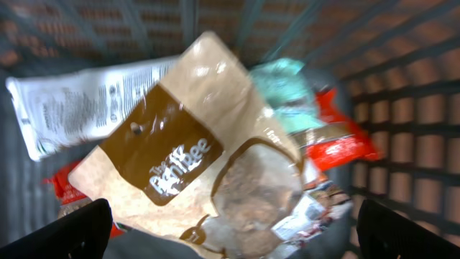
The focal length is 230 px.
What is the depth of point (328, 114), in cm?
22.0
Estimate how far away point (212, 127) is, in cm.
16.3
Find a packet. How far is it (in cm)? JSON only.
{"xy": [194, 169], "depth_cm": 16.7}
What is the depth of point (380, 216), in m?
0.075
